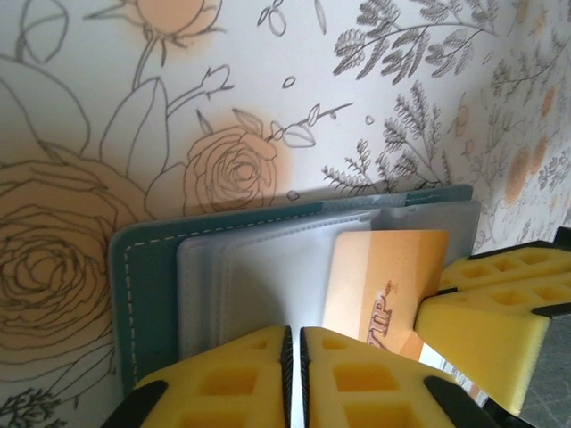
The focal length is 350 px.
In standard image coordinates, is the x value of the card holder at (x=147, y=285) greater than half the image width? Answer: no
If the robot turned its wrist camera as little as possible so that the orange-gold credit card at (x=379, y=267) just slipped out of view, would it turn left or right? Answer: left
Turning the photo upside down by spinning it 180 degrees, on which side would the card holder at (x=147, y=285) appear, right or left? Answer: right
